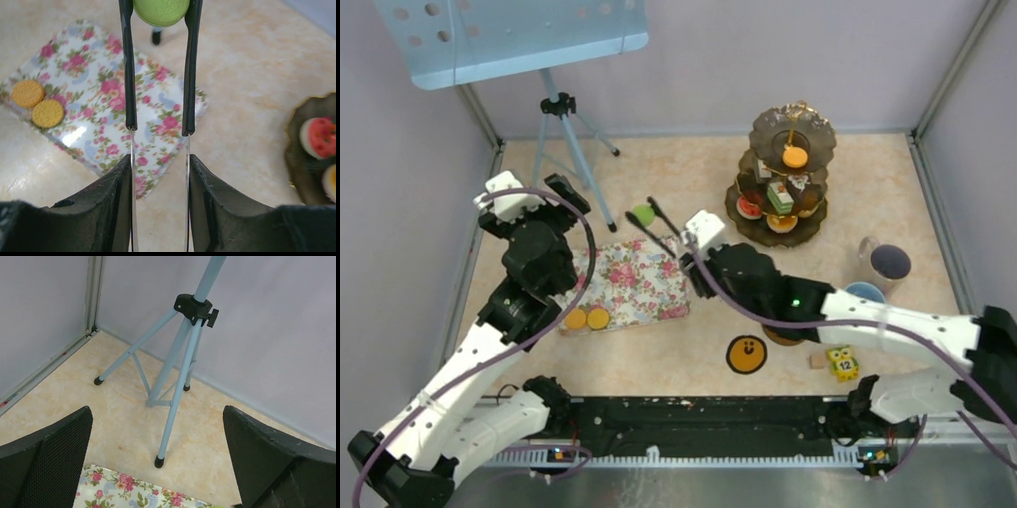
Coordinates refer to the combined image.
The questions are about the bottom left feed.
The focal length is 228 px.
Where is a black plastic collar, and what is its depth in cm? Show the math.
Position in the image: (196, 308)
Edge pixels: (174, 304), (215, 318)
Size in the image = √((215 - 174)² + (318 - 304)²) = 43 px
Actual size ≈ 6.9 cm
Depth = focal length · actual size / size in the image = 228 · 6.9 / 43 = 36.6 cm
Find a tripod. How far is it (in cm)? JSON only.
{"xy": [185, 371], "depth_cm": 38.0}
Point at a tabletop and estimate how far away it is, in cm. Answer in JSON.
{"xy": [112, 490], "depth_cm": 42.1}
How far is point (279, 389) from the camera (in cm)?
65.2
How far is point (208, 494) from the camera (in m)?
0.47
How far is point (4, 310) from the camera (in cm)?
41.3
